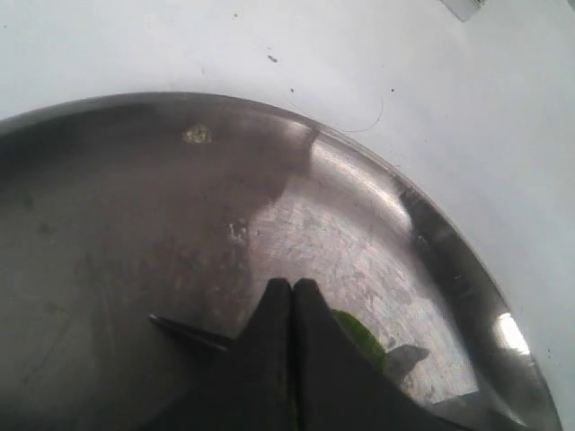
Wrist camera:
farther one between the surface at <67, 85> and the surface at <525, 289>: The surface at <525, 289>.
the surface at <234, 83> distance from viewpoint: 16.4 centimetres.
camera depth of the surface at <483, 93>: 27.9 centimetres.
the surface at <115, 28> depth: 14.4 centimetres.
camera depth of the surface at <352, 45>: 21.7 centimetres.
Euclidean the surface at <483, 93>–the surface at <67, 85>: 24.2 centimetres.
